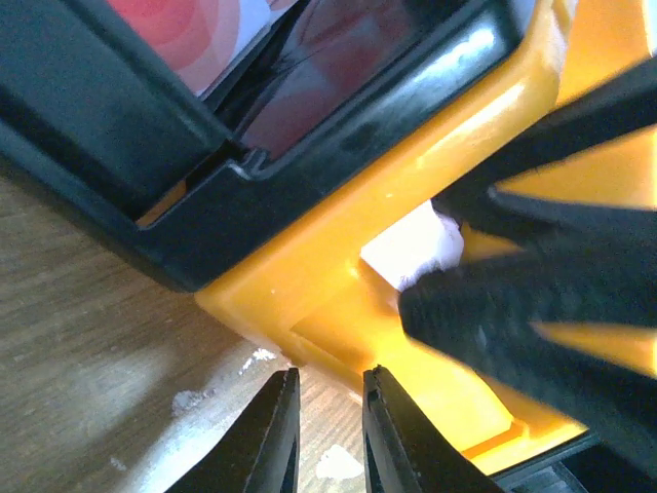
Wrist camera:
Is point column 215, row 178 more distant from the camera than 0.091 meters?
No.
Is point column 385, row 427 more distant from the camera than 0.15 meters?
No.
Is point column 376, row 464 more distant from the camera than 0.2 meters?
No.
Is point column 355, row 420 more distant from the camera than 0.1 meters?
Yes.
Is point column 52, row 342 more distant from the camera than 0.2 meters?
No.
